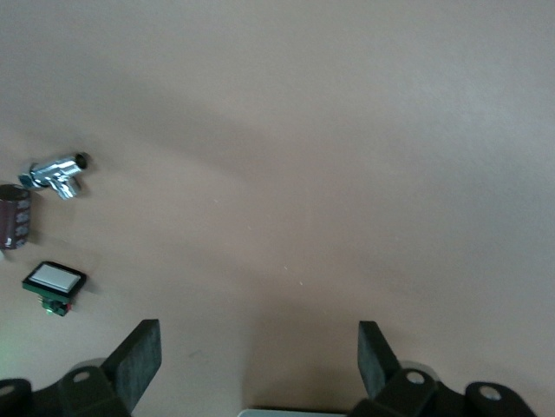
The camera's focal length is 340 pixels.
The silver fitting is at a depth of 0.30 m.
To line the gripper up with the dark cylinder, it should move 0.25 m to the left and 0.04 m up.
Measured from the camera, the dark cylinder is 0.32 m away.
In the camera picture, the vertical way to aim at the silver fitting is up.
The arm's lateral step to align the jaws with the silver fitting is 0.19 m to the left.
